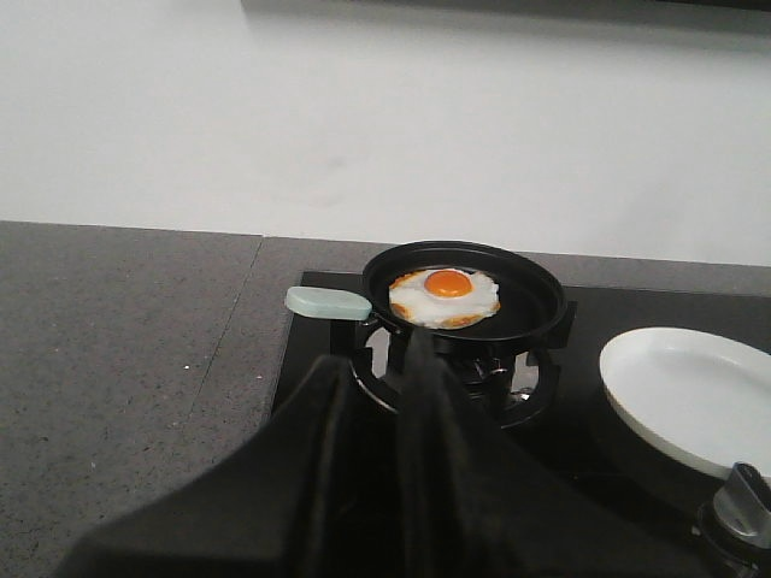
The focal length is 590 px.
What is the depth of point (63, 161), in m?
0.719
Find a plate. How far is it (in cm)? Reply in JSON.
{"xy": [689, 390], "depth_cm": 51.7}
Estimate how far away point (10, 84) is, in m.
0.675
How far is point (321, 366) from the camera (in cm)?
11.5
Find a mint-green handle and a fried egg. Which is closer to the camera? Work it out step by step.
Mint-green handle: pixel (309, 301), depth ≈ 38.5 cm
Fried egg: pixel (429, 298), depth ≈ 49.2 cm
Compare the depths: 38.5 < 49.2
Closer to the camera: mint-green handle
